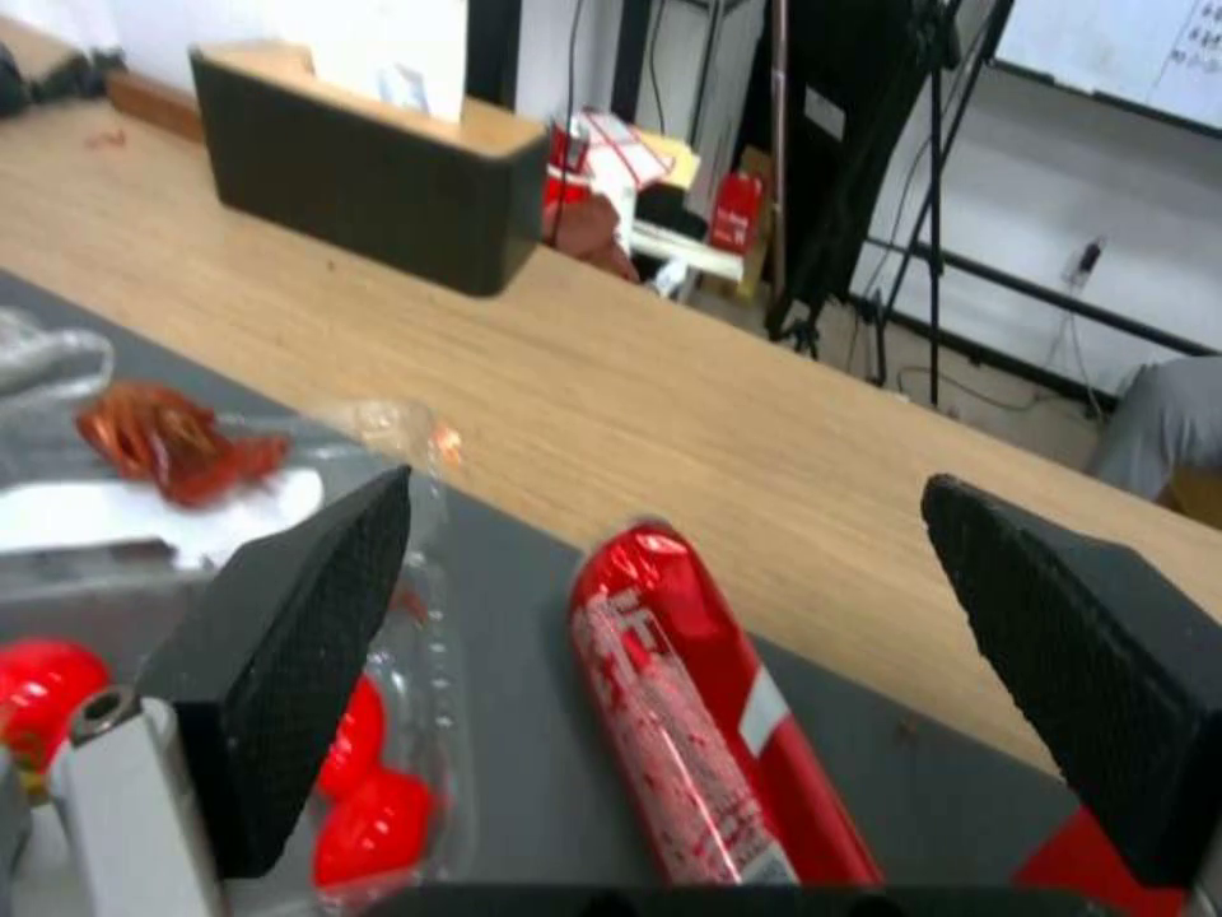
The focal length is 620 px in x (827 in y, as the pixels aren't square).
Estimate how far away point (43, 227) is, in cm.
39.6
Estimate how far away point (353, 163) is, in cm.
41.6
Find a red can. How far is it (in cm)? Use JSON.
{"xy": [736, 797], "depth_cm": 17.9}
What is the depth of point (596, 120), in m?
1.02
